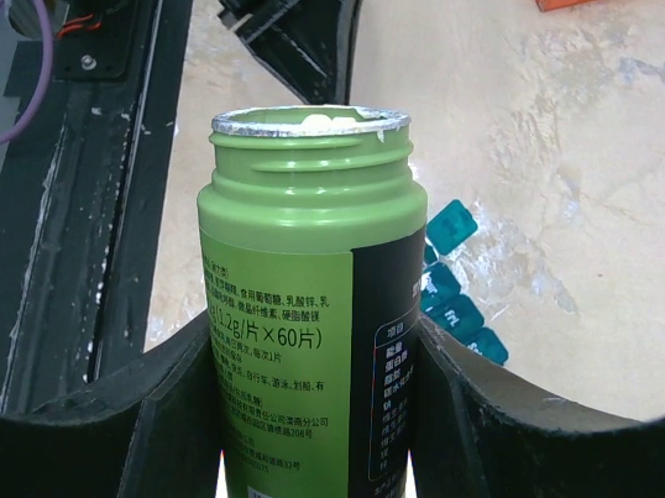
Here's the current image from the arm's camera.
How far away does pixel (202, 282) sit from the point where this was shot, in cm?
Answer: Pixel (202, 282) sits about 39.3 cm away.
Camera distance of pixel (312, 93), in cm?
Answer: Depth: 31.4 cm.
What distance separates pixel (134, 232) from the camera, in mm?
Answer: I'd say 412 mm.
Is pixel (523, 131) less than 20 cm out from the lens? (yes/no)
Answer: No.
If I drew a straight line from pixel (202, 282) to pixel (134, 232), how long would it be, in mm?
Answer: Approximately 78 mm.
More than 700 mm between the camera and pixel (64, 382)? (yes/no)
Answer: No.
